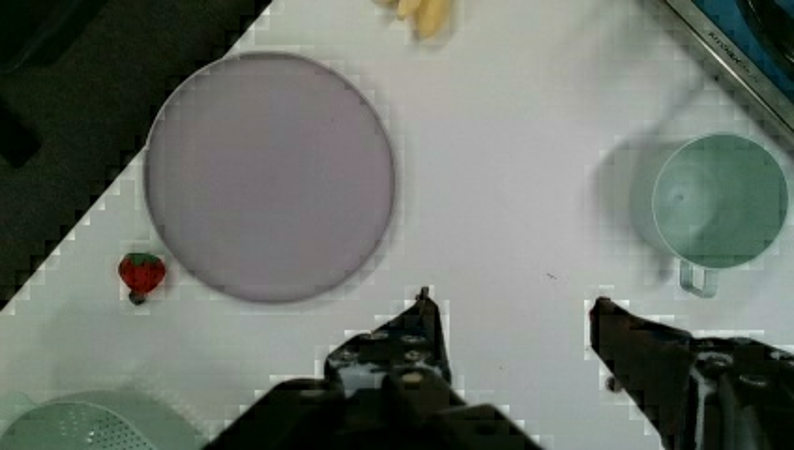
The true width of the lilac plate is twenty-two centimetres.
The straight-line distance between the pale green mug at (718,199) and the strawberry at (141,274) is fifty-two centimetres.
